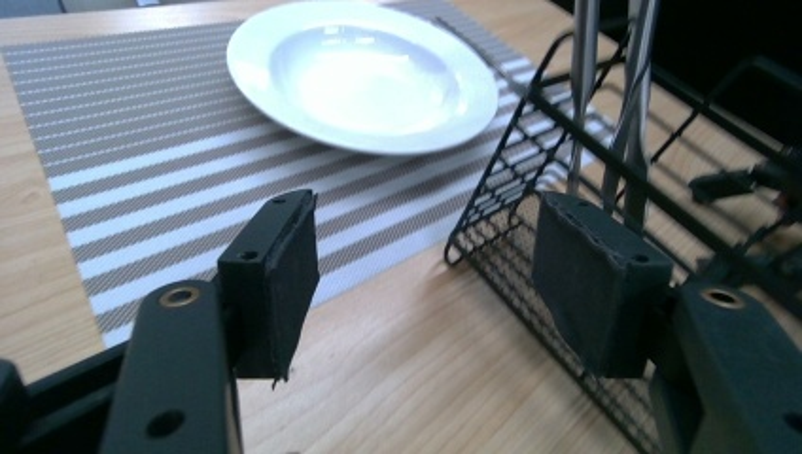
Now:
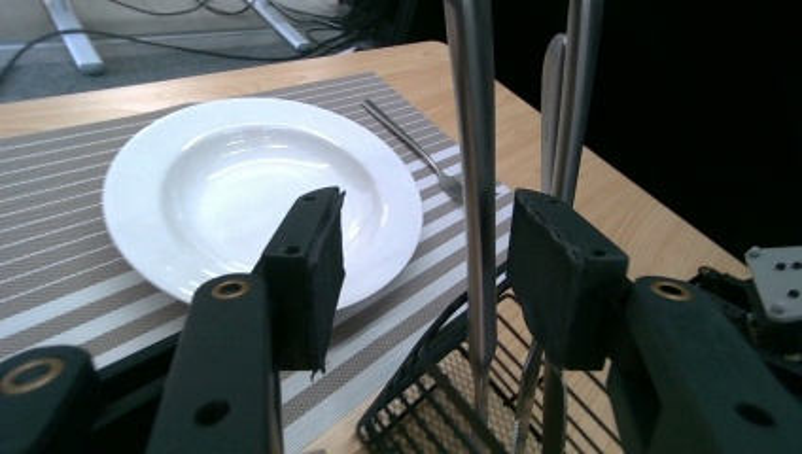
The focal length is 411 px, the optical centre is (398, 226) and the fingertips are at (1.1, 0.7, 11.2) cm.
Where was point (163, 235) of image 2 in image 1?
[277, 94]
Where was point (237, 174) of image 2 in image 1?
[332, 62]
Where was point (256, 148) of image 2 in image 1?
[348, 41]
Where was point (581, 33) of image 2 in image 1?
out of view
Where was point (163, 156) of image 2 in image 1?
[270, 39]
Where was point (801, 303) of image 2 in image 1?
out of view
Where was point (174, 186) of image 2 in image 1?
[280, 63]
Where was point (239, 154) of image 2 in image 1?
[333, 45]
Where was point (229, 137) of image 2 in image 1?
[325, 29]
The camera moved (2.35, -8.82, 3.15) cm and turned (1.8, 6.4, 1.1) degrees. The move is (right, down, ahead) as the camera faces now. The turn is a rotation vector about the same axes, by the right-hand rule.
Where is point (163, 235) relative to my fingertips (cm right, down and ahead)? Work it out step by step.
In image 1: (277, 94)
Lens distortion: small
Without the rotation = (277, 94) rotated by (-1.8, -6.4, -1.1) degrees = (224, 106)
Parallax in y = 106 - 235 = -129 px
Pixels from centre = 106 - 226 = -120 px
Depth = (focal length * move down - pixels from centre * move ahead) / parallax = (411 * (-8.82) - (-120) * 3.15) / (-129) = (-3625.02 - (-378)) / (-129) = -3247.02 / (-129) = 25.2 cm
Right of the camera ~ -14.6 cm
Down from the camera ~ 0.6 cm
From the fingertips = (right, down, depth) - fingertips = (-14.6, 0.6, 25.2) - (1.1, 0.7, 11.2) = (-15.7, -0.1, 14.0) cm
Between the fingers? no
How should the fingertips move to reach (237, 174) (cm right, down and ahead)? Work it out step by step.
In image 1: (332, 62)
Lens distortion: small
Without the rotation = (332, 62) rotated by (-1.8, -6.4, -1.1) degrees = (282, 75)
Parallax in y = 75 - 174 = -99 px
Pixels from centre = 75 - 226 = -151 px
Depth = (focal length * move down - pixels from centre * move ahead) / parallax = (411 * (-8.82) - (-151) * 3.15) / (-99) = (-3625.02 - (-475.65)) / (-99) = -3149.37 / (-99) = 31.8 cm
Right of the camera = (x - centre x) * depth / focal length = (237 - 398) * 31.8 / 411 = -12.5 cm
Down from the camera = (y - centre y) * depth / focal length = (174 - 226) * 31.8 / 411 = -4.0 cm
From the fingertips = (right, down, depth) - fingertips = (-12.5, -4.0, 31.8) - (1.1, 0.7, 11.2) = (-13.6, -4.7, 20.6) cm
Between the fingers? no
